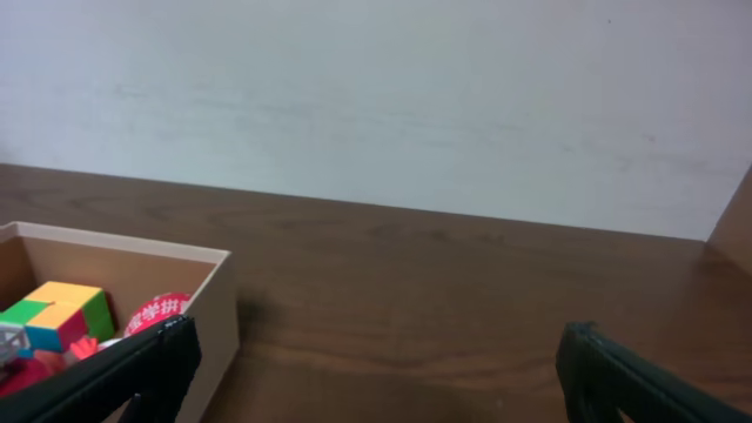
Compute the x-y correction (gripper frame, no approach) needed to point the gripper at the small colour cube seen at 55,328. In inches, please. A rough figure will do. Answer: left 9; down 5
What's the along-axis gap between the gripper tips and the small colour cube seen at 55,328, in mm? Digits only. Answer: 146
